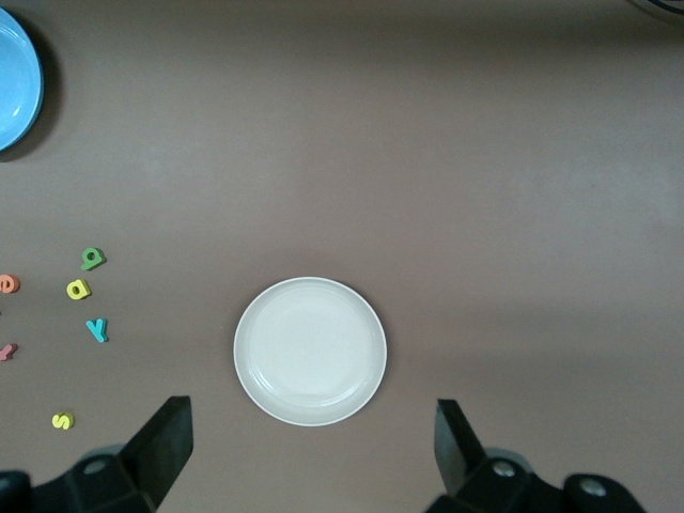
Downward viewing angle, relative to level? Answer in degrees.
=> 85
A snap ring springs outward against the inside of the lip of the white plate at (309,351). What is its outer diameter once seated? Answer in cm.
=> 18.7
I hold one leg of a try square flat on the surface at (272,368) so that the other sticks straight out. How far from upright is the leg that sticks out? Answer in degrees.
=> 3
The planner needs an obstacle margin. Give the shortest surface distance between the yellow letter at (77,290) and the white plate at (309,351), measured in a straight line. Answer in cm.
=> 21.0
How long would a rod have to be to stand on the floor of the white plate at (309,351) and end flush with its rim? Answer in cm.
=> 1.6
